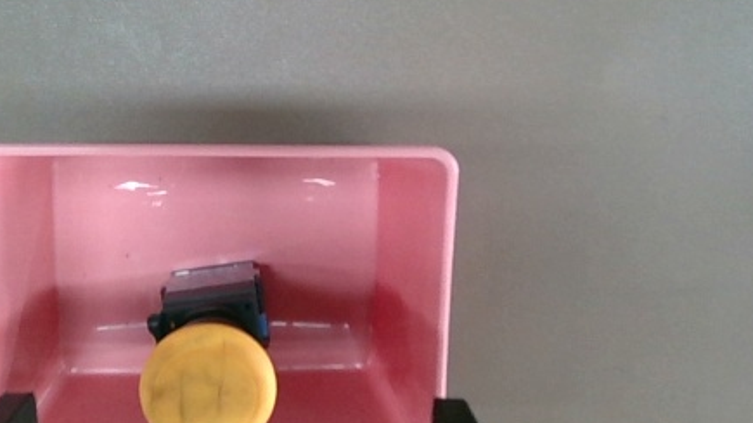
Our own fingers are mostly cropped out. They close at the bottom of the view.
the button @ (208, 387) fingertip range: 1.1 inches
